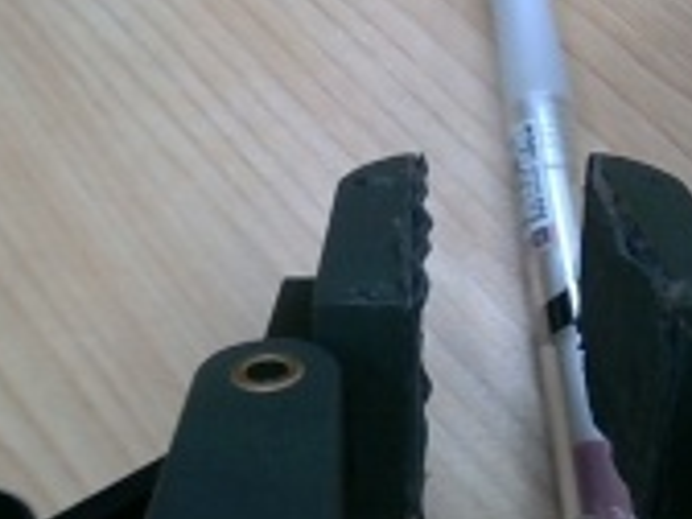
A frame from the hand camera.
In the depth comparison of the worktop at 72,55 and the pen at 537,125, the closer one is the pen.
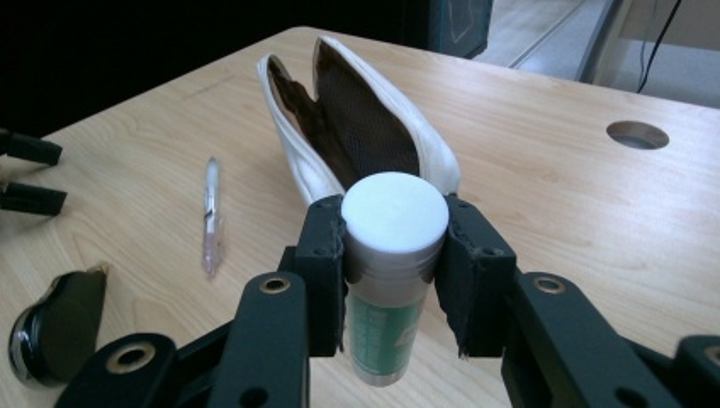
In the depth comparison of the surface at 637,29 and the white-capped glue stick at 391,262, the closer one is the white-capped glue stick at 391,262.
